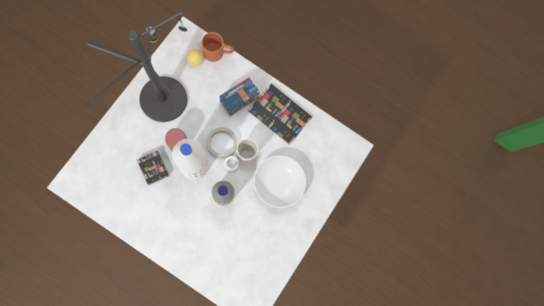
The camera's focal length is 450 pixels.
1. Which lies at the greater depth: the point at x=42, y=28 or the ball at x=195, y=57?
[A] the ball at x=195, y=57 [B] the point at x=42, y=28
B
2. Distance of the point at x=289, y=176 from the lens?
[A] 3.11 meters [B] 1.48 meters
B
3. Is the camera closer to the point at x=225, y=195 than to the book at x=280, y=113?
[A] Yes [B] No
A
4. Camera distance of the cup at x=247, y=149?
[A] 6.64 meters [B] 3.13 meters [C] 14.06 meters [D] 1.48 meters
D
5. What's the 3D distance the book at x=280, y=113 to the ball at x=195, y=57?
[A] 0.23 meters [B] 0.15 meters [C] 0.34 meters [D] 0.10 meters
C
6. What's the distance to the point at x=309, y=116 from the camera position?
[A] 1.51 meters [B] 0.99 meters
A
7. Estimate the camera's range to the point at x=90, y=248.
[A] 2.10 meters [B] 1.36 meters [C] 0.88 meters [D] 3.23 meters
A
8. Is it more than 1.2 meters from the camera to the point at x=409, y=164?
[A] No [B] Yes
B
